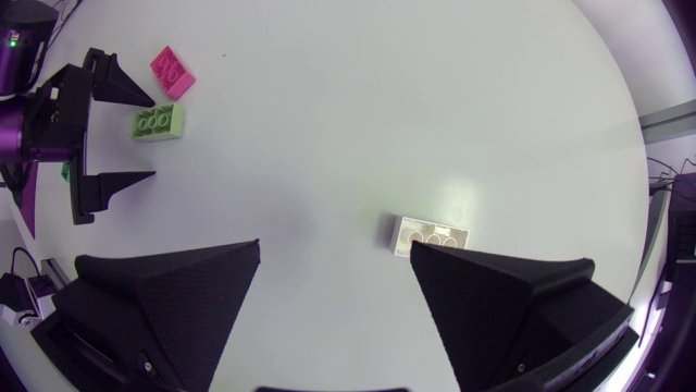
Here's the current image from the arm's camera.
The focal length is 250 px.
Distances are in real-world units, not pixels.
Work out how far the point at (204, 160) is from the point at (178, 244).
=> ~90 mm
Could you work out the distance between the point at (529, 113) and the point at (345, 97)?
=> ~214 mm
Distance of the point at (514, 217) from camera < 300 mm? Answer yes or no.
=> yes
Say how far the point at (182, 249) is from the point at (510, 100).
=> ~384 mm
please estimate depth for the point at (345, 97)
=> ~216 mm
